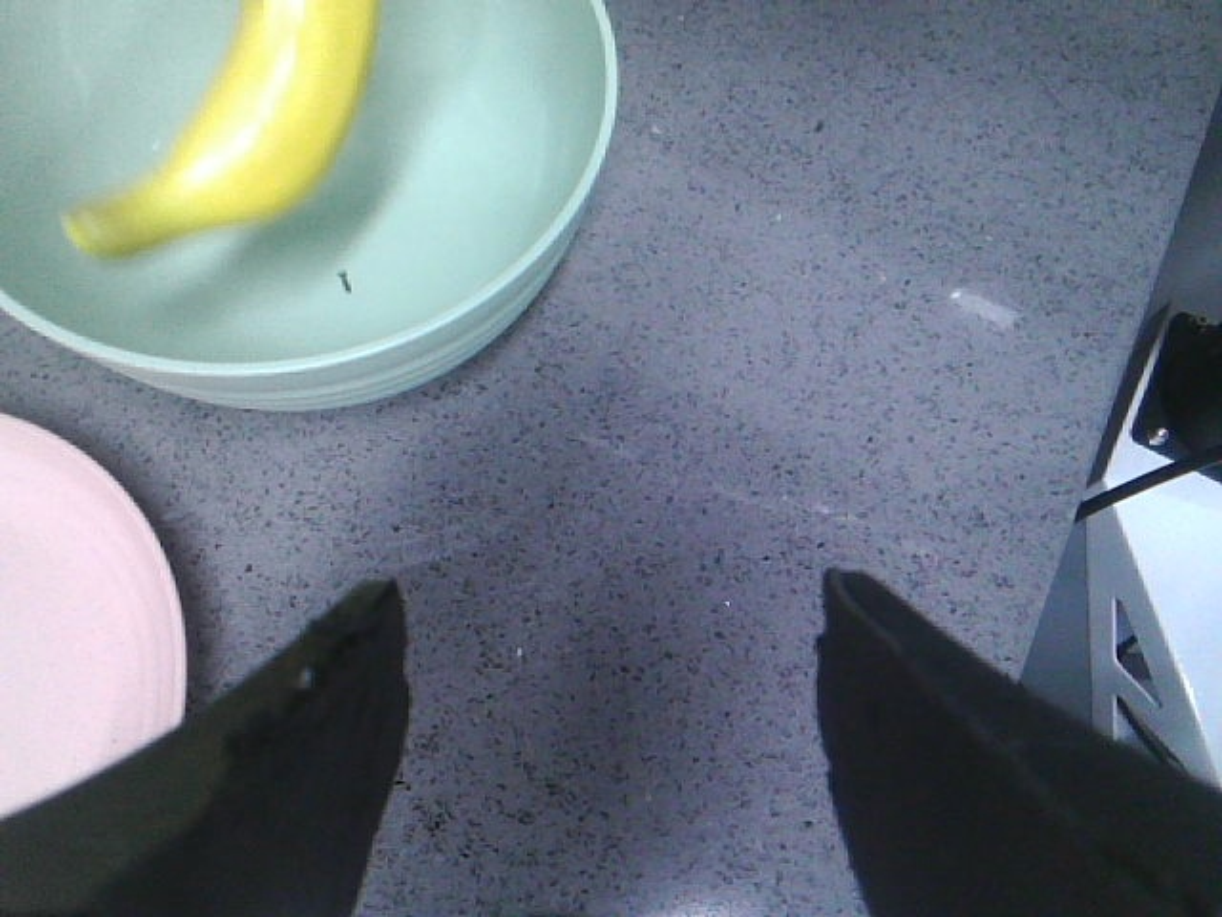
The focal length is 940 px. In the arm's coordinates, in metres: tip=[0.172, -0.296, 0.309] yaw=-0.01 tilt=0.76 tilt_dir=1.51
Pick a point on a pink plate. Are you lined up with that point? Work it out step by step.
Pink plate: pixel (90, 616)
Going straight down, the gripper lands at: (558, 769)
Offset right in the picture ≈ -0.142 m
Offset up in the picture ≈ 0.040 m
Picture right, in the arm's axes = (cos(yaw), sin(yaw)) = (cos(-0.01), sin(-0.01)) = (1.000, -0.010)
Picture up, in the arm's axes = (-sin(yaw), cos(yaw)) = (0.010, 1.000)
Move = offset right * picture right + offset up * picture up = -0.142 * (1.000, -0.010) + 0.040 * (0.010, 1.000) = (-0.142, 0.041) m
New position = tip + move = (0.172, -0.296) + (-0.142, 0.041) = (0.030, -0.255) m
Length of the move = sqrt((-0.142)^2 + 0.041^2) = 0.148 m
Lined up (within 0.02 m)? 0.148 >= 0.02, so no
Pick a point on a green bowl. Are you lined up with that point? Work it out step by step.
Green bowl: pixel (440, 224)
Going straight down, the gripper lands at: (558, 769)
Offset right in the picture ≈ -0.052 m
Offset up in the picture ≈ 0.183 m
Picture right, in the arm's axes = (cos(yaw), sin(yaw)) = (cos(-0.01), sin(-0.01)) = (1.000, -0.010)
Picture up, in the arm's axes = (-sin(yaw), cos(yaw)) = (0.010, 1.000)
Move = offset right * picture right + offset up * picture up = -0.052 * (1.000, -0.010) + 0.183 * (0.010, 1.000) = (-0.050, 0.184) m
New position = tip + move = (0.172, -0.296) + (-0.050, 0.184) = (0.122, -0.112) m
Length of the move = sqrt((-0.050)^2 + 0.184^2) = 0.191 m
Lined up (within 0.02 m)? 0.191 >= 0.02, so no
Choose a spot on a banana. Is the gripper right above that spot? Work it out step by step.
Banana: pixel (264, 134)
Going straight down, the gripper lands at: (558, 769)
Offset right in the picture ≈ -0.084 m
Offset up in the picture ≈ 0.143 m
Picture right, in the arm's axes = (cos(yaw), sin(yaw)) = (cos(-0.01), sin(-0.01)) = (1.000, -0.010)
Picture up, in the arm's axes = (-sin(yaw), cos(yaw)) = (0.010, 1.000)
Move = offset right * picture right + offset up * picture up = -0.084 * (1.000, -0.010) + 0.143 * (0.010, 1.000) = (-0.083, 0.144) m
New position = tip + move = (0.172, -0.296) + (-0.083, 0.144) = (0.089, -0.152) m
Length of the move = sqrt((-0.083)^2 + 0.144^2) = 0.166 m
Lined up (within 0.02 m)? 0.166 >= 0.02, so no
